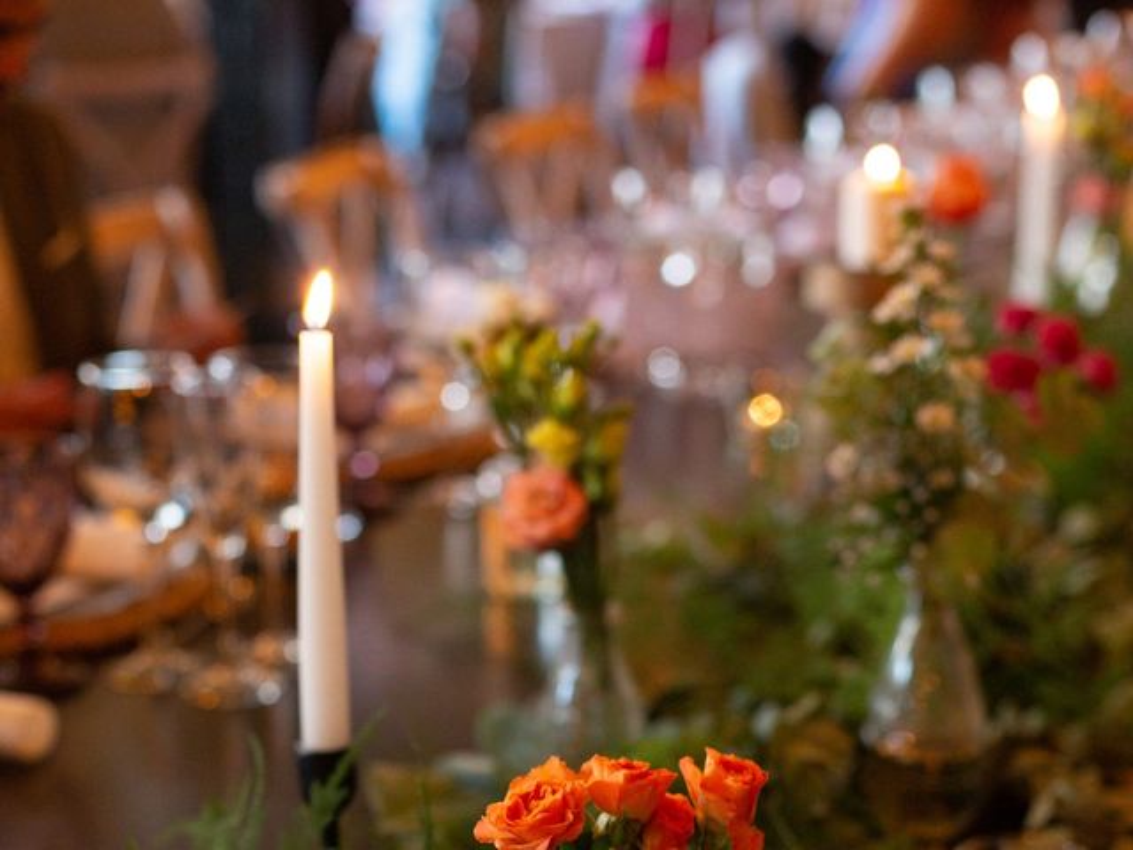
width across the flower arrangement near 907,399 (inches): 3.8
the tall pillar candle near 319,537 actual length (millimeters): 234
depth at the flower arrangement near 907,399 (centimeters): 160.2
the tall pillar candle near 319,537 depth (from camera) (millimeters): 1344
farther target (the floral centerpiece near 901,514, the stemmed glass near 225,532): stemmed glass
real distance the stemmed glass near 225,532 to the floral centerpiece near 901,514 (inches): 19.9
